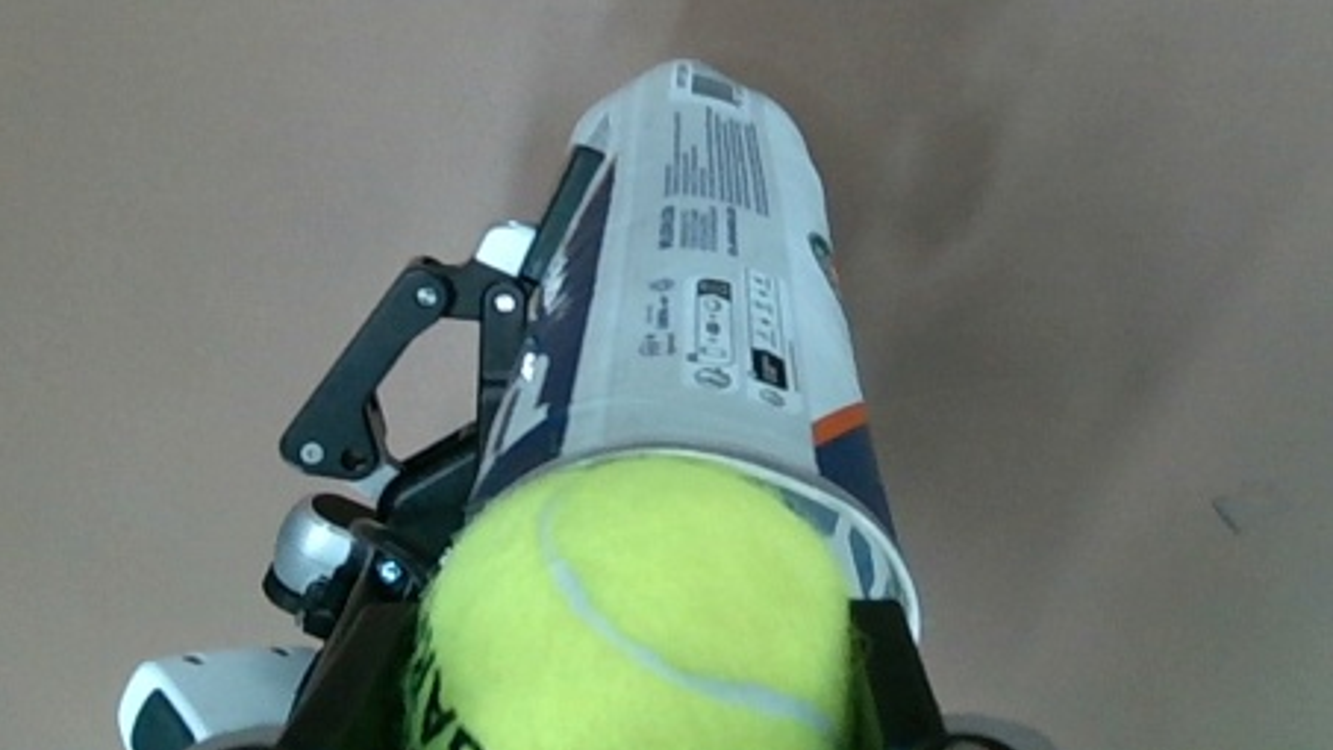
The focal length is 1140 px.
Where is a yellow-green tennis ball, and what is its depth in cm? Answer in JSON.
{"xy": [631, 663], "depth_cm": 12.9}
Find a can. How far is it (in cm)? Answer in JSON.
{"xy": [690, 333], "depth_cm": 19.6}
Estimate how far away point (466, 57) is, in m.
0.419
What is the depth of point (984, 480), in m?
0.460
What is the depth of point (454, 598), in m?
0.144
